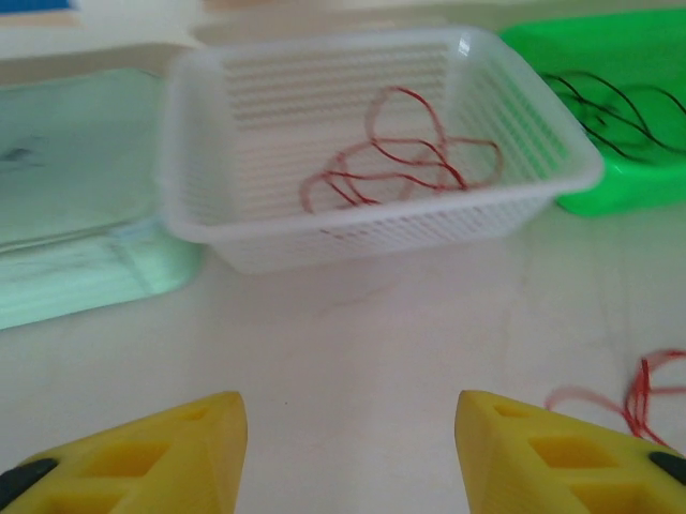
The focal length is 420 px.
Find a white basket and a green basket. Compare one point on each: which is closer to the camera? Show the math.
White basket: at (261, 112), depth ≈ 48.2 cm
Green basket: at (632, 50), depth ≈ 54.5 cm
Depths: 48.2 < 54.5
Answer: white basket
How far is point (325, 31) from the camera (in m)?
0.51
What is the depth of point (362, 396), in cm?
32.5
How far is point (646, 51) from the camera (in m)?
0.55
